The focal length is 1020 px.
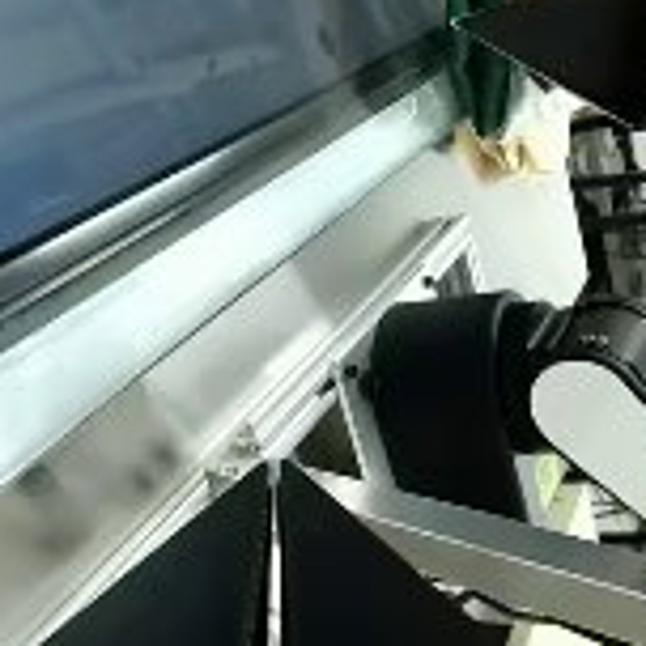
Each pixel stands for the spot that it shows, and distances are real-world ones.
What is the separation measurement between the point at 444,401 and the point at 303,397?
0.08 metres

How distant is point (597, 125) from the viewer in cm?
248.1

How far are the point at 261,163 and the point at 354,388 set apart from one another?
0.435ft

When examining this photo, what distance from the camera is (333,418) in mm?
540

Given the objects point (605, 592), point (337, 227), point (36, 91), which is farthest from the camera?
point (337, 227)

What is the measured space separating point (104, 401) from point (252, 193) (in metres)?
0.16

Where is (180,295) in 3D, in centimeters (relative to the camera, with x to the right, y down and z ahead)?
(-6.4, -1.2, 45.6)

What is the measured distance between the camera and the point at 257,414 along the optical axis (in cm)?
49.2

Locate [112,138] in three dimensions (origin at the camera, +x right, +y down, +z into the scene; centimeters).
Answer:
(-9.4, -8.3, 45.4)

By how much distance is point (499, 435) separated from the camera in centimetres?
54.5

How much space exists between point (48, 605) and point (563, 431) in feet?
0.89

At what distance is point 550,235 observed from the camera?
1018 mm

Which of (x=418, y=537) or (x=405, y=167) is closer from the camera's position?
(x=418, y=537)

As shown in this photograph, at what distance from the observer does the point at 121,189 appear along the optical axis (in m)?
0.46

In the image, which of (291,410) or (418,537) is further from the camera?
(291,410)

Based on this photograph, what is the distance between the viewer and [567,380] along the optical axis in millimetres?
507

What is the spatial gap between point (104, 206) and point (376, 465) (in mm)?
220

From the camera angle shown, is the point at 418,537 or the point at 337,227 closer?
the point at 418,537

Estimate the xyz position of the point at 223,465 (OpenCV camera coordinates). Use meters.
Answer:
(-0.043, 0.062, 0.442)

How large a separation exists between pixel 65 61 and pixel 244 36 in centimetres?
15.0

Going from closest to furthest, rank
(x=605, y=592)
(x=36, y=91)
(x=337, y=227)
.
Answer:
(x=605, y=592), (x=36, y=91), (x=337, y=227)

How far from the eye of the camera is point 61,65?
428 mm

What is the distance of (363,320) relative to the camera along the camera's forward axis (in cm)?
58.4
